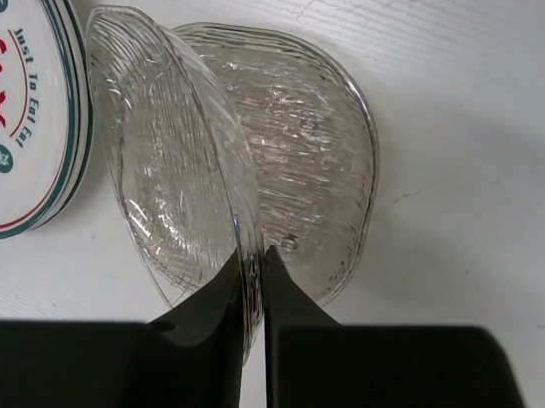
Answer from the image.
[INFO] camera range to point column 460, row 276: 0.203 metres
[INFO] nearer to lens (point column 122, row 245 / point column 494, row 262): point column 494, row 262
[INFO] lens-to-point column 520, row 204 distance: 0.185 metres
[INFO] camera-to-point column 432, row 244 distance: 0.202 metres
[INFO] point column 406, row 195 camera depth: 0.199 metres
[INFO] point column 93, row 234 depth: 0.267 metres
[INFO] Euclidean point column 520, row 204–point column 406, row 195: 0.053 metres
